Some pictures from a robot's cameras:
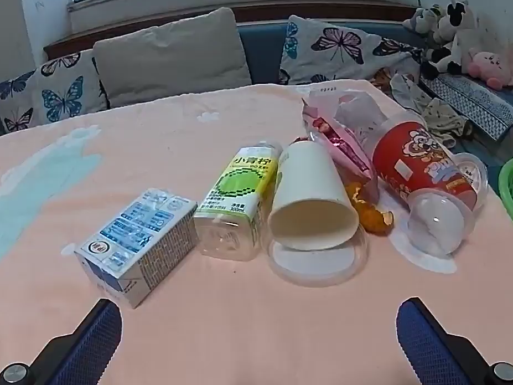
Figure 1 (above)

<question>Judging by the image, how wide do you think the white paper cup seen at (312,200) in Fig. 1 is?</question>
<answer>approximately 66mm</answer>
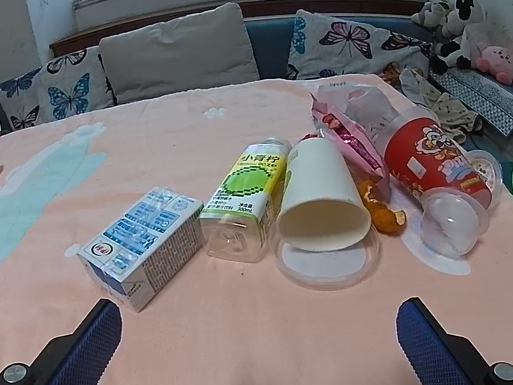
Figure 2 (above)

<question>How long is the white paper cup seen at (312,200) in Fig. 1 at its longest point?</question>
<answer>approximately 95mm</answer>
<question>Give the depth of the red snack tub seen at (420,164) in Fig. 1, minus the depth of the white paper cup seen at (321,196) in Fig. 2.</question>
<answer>50mm</answer>
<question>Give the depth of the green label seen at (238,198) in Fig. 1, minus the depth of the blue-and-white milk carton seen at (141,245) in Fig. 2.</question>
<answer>40mm</answer>
